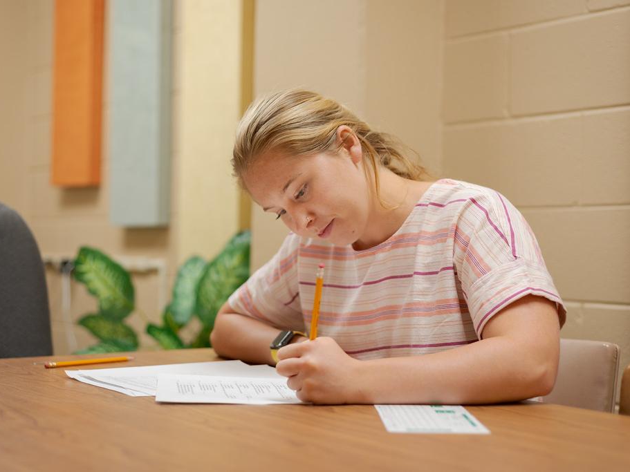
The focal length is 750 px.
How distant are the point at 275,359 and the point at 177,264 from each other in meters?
2.13

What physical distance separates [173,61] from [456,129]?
4.90 ft

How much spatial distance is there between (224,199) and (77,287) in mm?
1239

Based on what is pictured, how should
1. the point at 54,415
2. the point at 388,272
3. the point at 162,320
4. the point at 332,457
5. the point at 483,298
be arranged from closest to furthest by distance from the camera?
1. the point at 332,457
2. the point at 54,415
3. the point at 483,298
4. the point at 388,272
5. the point at 162,320

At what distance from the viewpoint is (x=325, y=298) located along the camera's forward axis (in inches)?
62.6

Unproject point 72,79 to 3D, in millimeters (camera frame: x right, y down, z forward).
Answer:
(-1182, -767, 3657)

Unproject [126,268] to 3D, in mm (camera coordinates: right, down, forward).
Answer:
(-865, 149, 3435)

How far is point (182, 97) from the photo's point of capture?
3.12 m

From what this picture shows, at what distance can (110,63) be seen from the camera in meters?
3.40

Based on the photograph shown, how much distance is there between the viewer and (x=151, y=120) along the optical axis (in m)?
3.24

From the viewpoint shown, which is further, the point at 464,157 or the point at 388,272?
the point at 464,157

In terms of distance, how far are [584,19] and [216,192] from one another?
1495mm

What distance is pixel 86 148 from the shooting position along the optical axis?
3.58 metres

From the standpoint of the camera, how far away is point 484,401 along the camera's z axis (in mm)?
1041

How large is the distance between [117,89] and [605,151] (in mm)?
2194

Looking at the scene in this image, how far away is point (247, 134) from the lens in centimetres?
139

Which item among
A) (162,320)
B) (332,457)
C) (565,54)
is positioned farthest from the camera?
(162,320)

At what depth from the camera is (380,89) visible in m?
2.23

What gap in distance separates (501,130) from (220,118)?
1.17 meters

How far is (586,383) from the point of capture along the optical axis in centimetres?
132

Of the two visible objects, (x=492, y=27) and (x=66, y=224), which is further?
(x=66, y=224)

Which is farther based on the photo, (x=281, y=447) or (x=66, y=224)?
(x=66, y=224)

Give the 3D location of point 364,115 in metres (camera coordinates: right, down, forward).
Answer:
(0.14, -0.35, 2.19)
